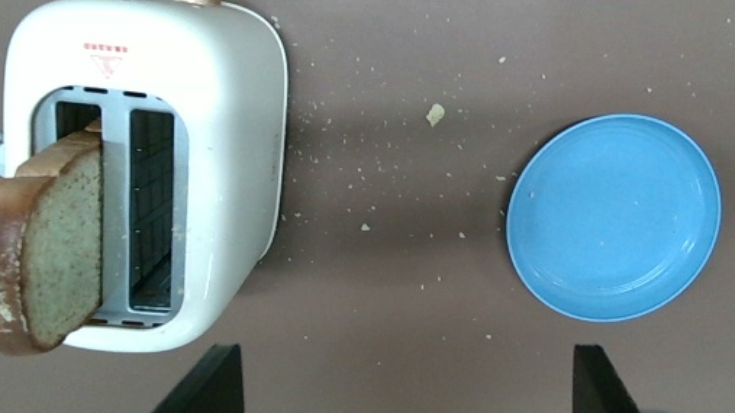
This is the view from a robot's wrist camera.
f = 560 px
> Compute the distance along the gripper's forward axis from the finger tips to the slice at 39,235. I need it in inches.
4.5
> State the lateral offset of the slice at 39,235 with respect to the gripper tips. I need it in inches. Use signs: + is right.
-7.6
> Robot, how far forward along the tool axis is the blue plate at 612,223 from your fingertips in inches?
14.4
